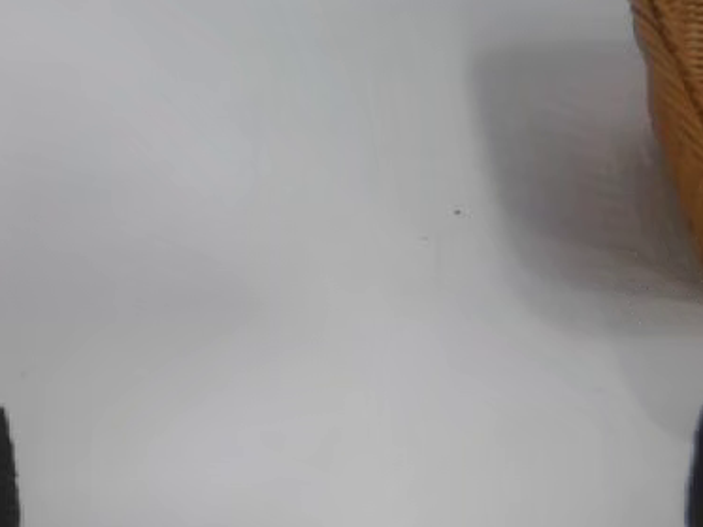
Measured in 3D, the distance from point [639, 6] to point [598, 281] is 0.132 m.
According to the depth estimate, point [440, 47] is 0.570 m from the camera.
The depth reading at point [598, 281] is 0.457 m.
